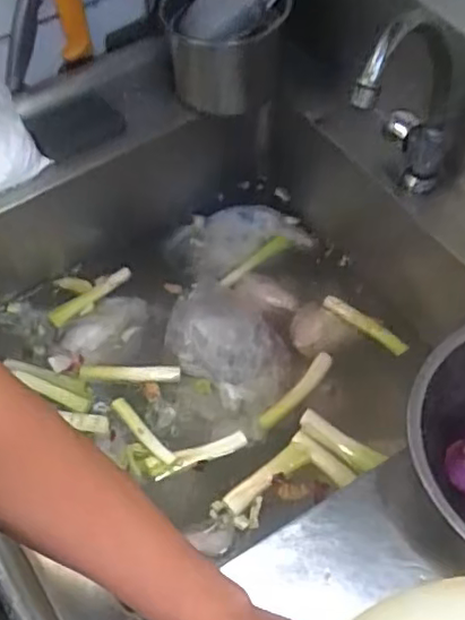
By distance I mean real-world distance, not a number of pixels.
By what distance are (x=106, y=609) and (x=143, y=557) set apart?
19.9 centimetres

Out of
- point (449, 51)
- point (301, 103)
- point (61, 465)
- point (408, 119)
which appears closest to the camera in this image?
point (61, 465)

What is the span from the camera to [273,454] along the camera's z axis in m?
0.791

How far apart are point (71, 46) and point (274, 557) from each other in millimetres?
640

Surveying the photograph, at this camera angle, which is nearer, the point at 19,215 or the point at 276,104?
the point at 19,215

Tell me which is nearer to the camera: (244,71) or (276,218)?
(244,71)

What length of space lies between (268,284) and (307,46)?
11.31 inches

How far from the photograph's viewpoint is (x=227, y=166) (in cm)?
98.7

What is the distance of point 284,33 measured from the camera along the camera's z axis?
0.849m

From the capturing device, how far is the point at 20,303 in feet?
2.998

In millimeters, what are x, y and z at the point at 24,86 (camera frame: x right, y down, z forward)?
(-273, -286, 915)

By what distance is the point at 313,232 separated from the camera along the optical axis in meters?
1.004

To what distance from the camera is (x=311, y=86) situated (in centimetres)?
90.3

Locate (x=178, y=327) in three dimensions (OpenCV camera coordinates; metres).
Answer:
(-0.073, 0.026, 0.889)

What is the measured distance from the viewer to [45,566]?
0.555 m

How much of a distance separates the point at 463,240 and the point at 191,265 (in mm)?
368

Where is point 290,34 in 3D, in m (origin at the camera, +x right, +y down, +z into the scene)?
(0.065, -0.316, 0.852)

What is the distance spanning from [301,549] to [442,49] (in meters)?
0.465

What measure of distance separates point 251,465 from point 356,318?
0.251 meters

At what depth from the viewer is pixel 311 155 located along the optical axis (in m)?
0.971

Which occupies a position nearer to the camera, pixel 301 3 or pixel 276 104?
pixel 301 3

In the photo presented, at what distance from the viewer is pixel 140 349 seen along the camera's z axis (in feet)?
2.949

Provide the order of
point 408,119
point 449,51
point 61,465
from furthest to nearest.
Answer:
point 408,119 > point 449,51 > point 61,465
